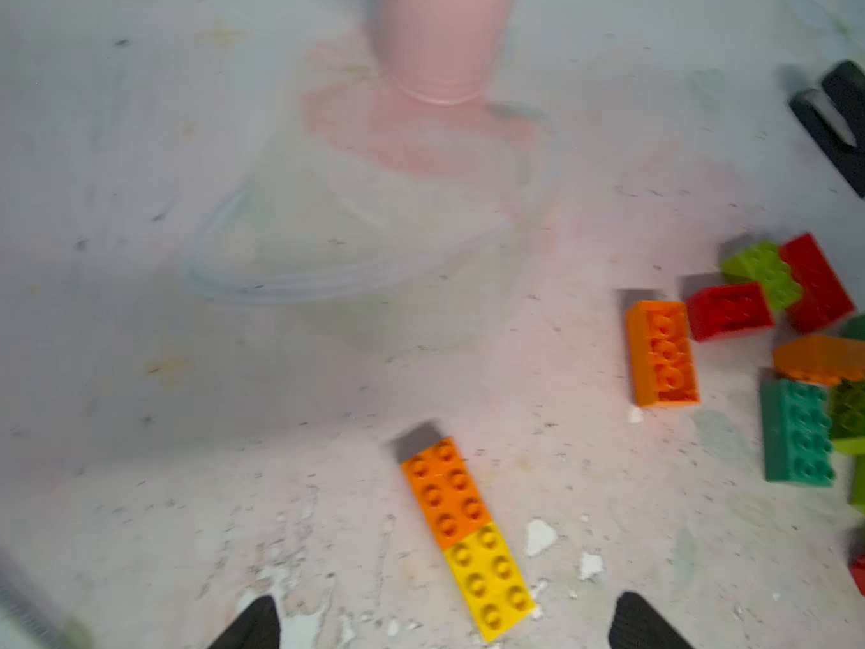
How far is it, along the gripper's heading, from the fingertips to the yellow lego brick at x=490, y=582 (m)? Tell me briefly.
0.090 metres more.
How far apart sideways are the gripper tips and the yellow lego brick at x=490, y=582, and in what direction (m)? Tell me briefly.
I'd say 0.024 metres to the right.
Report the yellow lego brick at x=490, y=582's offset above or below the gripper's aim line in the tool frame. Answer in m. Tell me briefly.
You'd move 0.114 metres down.
